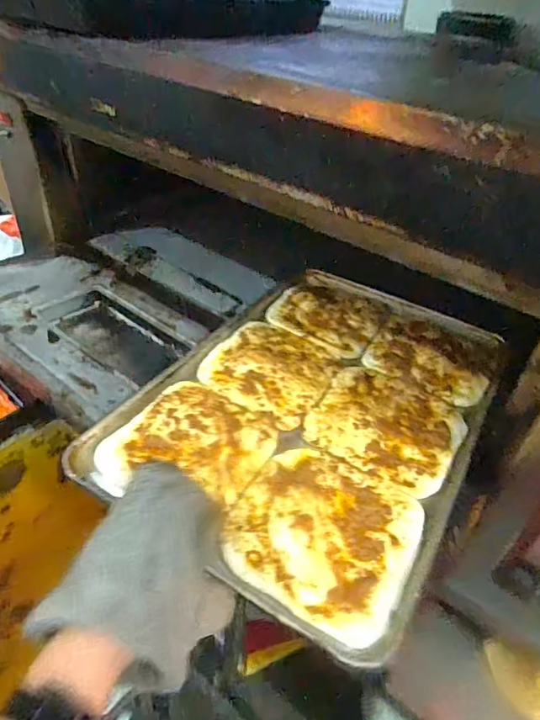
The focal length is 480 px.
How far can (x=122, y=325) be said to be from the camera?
889 mm

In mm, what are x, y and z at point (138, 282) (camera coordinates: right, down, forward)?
(-255, -151, 936)

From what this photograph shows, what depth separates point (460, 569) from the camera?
690mm

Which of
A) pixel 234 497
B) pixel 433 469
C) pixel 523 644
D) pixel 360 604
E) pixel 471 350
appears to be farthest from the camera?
pixel 471 350

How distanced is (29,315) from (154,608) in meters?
0.613

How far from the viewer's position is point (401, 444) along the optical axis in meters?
0.628

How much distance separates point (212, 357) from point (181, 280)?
0.274m

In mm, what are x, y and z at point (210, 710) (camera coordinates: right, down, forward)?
(-133, 786, 1085)

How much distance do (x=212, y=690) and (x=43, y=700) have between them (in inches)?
37.60

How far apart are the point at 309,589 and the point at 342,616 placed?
3.8cm

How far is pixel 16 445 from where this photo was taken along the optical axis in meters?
0.828

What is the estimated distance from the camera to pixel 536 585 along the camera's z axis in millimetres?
621

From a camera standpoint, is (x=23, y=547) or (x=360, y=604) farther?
(x=23, y=547)

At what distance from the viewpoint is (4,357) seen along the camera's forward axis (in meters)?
0.739

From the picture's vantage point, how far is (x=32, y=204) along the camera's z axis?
0.988 m

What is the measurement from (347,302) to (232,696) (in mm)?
925

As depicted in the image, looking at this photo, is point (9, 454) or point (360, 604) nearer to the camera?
point (360, 604)

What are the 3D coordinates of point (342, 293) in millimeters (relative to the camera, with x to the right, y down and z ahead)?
(135, -124, 900)

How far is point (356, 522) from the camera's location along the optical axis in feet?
1.752

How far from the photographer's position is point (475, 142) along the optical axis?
0.413 metres

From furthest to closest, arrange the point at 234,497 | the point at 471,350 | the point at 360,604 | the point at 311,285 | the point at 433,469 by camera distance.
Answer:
the point at 311,285 → the point at 471,350 → the point at 433,469 → the point at 234,497 → the point at 360,604

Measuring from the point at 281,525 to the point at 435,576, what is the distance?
1.141 ft
